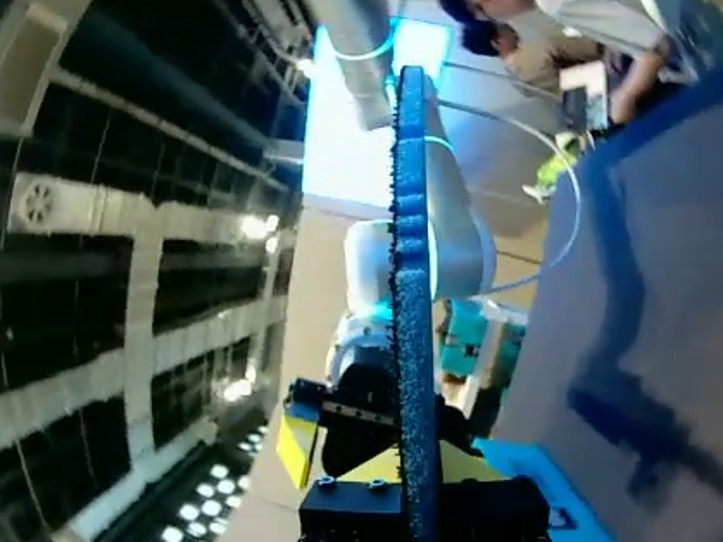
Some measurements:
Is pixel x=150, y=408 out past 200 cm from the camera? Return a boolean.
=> True
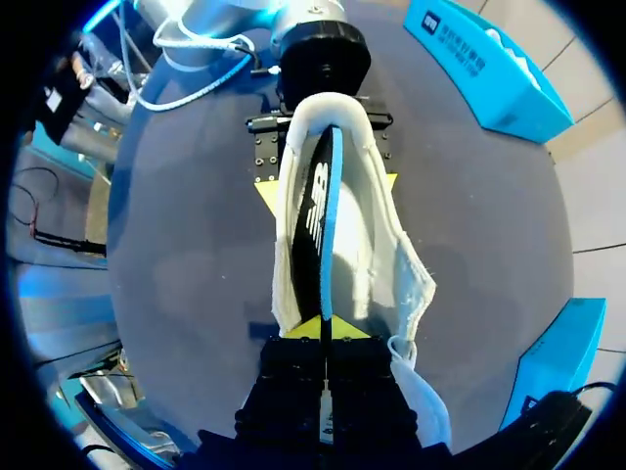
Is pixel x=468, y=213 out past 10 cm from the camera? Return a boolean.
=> True
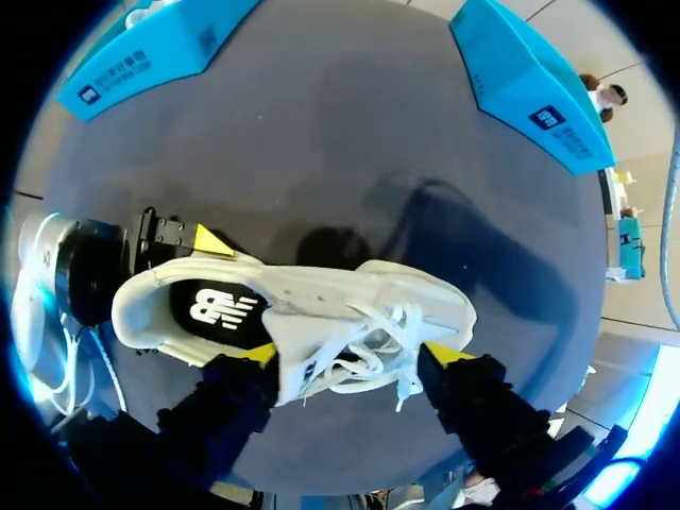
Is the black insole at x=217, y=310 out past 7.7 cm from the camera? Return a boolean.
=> True
